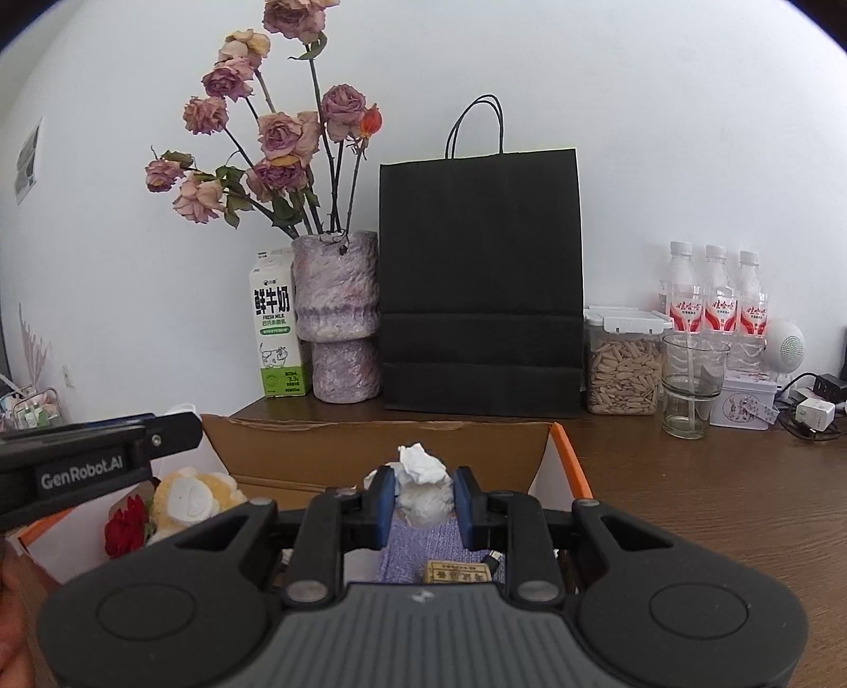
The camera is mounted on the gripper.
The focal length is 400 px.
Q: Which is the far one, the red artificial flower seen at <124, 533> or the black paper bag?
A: It's the black paper bag.
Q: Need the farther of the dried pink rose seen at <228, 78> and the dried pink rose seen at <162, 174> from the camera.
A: I think the dried pink rose seen at <162, 174>.
